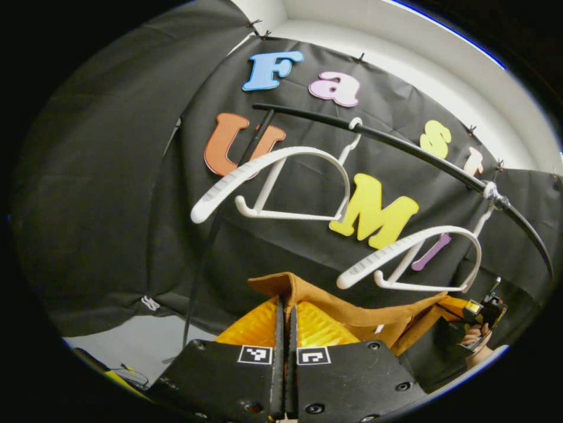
<question>Can you tell how far the black rail at 415,150 is from the camera (cm)? No need to be exact.</question>
<answer>18 cm</answer>
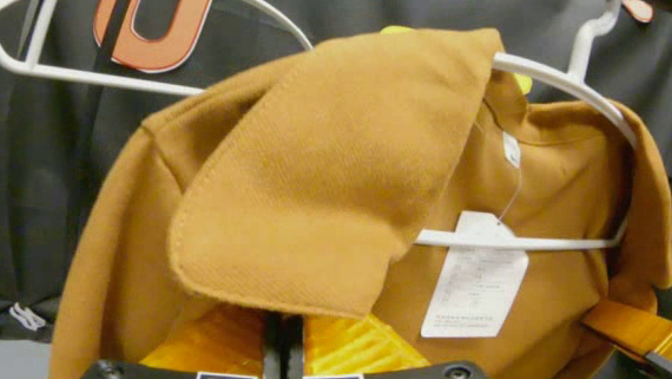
<question>Can you tell how far the spot at pixel 278,365 is from the camera (cm)? No need to be exact.</question>
<answer>9 cm</answer>
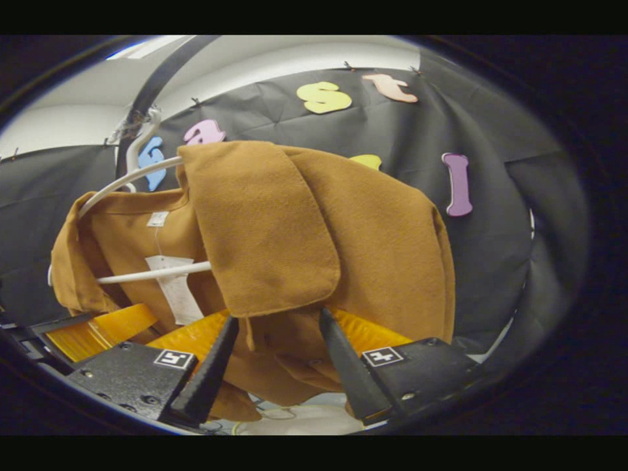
<question>Can you tell how far the spot at pixel 365,144 is from the camera (cm)? No need to be exact.</question>
<answer>54 cm</answer>
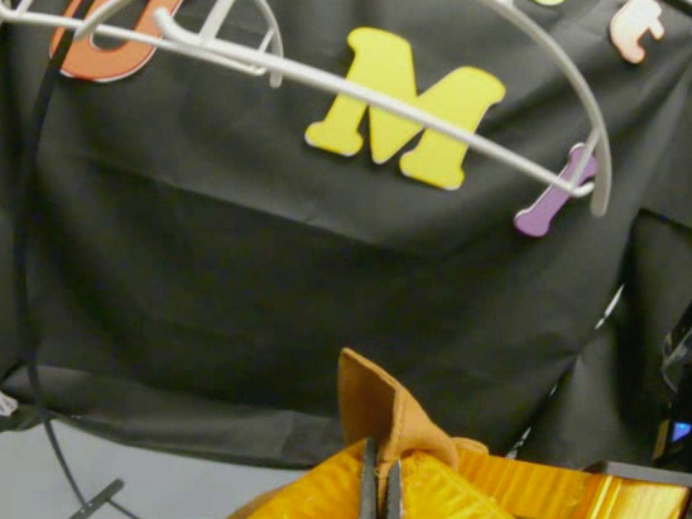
<question>Can you tell how far the spot at pixel 534,96 is from the camera (cm)? No need to be exact.</question>
<answer>70 cm</answer>
